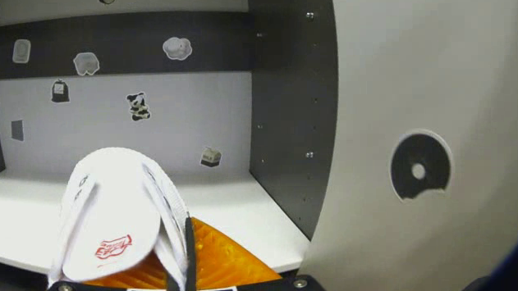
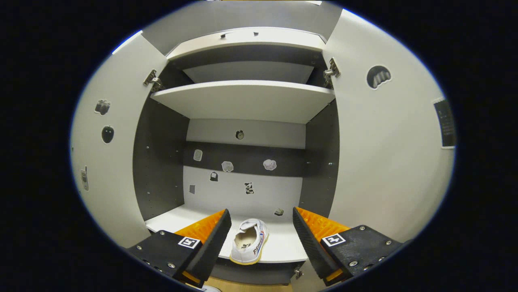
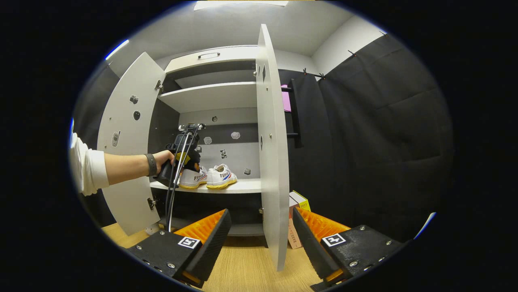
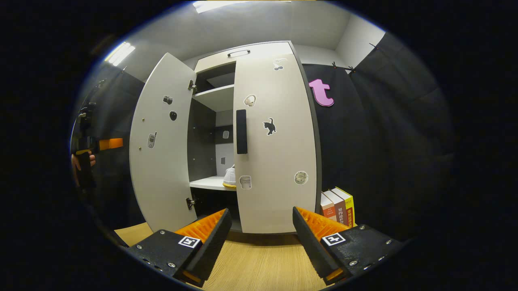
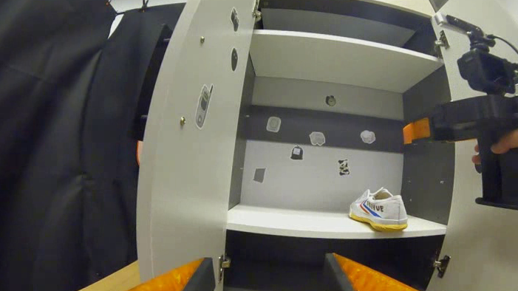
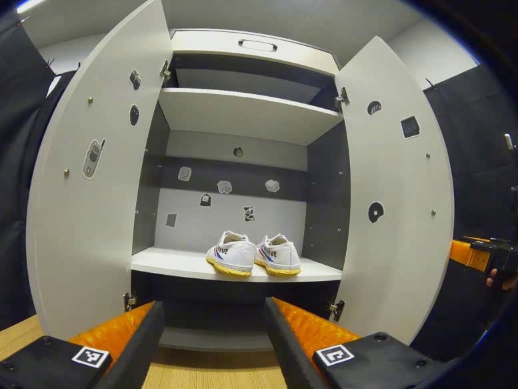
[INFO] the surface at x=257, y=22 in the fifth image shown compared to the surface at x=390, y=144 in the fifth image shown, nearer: the surface at x=257, y=22 in the fifth image shown
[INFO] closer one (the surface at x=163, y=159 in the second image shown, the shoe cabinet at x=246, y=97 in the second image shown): the shoe cabinet at x=246, y=97 in the second image shown
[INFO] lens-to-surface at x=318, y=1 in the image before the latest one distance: 53.3 cm
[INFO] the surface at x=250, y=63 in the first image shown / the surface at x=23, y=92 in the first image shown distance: 42.8 cm
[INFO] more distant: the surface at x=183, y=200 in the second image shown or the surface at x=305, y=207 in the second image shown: the surface at x=183, y=200 in the second image shown
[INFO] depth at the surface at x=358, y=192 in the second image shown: 13.4 cm
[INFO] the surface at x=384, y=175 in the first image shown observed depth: 17.0 cm
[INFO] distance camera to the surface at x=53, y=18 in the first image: 29.4 cm
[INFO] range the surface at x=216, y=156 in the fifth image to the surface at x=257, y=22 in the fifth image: 44.1 cm
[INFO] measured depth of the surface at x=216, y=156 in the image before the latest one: 33.4 cm
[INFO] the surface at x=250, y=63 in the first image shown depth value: 44.9 cm
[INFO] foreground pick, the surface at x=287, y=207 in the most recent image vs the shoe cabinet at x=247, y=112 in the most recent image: the shoe cabinet at x=247, y=112 in the most recent image
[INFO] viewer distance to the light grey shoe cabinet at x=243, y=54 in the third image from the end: 46.5 cm
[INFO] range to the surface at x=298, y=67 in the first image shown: 29.7 cm
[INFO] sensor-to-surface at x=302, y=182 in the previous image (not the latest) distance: 67.3 cm
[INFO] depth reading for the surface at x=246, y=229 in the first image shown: 32.9 cm
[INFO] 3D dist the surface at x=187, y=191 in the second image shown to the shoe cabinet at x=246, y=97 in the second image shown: 49.7 cm
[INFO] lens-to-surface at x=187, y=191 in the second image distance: 48.3 cm
